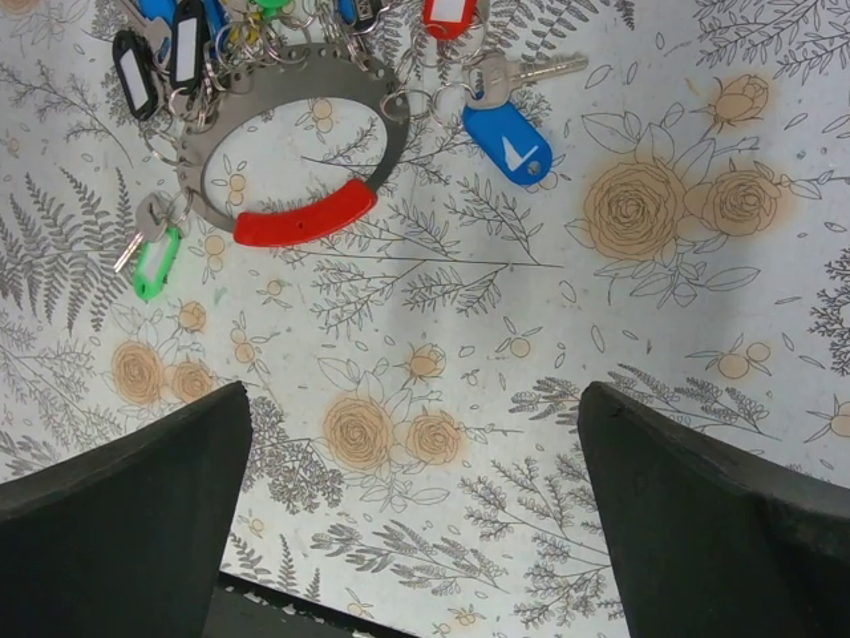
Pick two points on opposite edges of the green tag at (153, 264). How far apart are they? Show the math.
Real size ~ 4.2 cm
Edges: (142, 298), (166, 231)
Size in the image = sqrt((166 - 142)**2 + (298 - 231)**2) = 71 px
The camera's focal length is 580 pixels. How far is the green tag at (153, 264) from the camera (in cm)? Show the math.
Distance from the camera = focal length * real size / size in the image = 580 * 4.2 / 71 = 34.3 cm
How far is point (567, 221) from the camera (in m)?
0.252
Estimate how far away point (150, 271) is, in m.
0.327
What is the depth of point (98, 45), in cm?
31.8
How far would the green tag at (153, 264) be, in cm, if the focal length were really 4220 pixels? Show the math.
Distance from the camera = focal length * real size / size in the image = 4220 * 4.2 / 71 = 249.6 cm
